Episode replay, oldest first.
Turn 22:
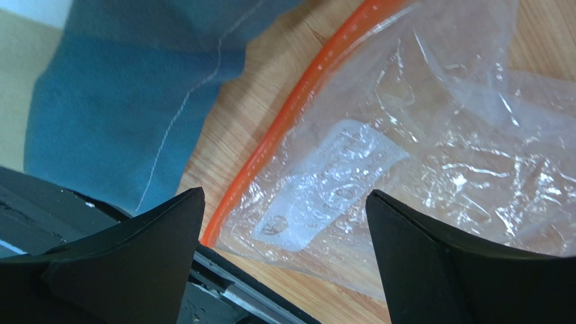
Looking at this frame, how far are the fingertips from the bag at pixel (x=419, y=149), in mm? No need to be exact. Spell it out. one hundred nine millimetres
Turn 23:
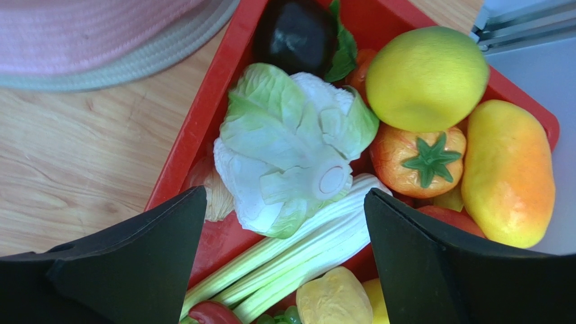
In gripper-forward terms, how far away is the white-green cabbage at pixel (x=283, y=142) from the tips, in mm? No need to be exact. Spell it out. thirty-seven millimetres
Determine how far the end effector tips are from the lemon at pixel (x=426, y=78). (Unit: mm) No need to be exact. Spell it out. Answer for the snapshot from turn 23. one hundred eleven millimetres
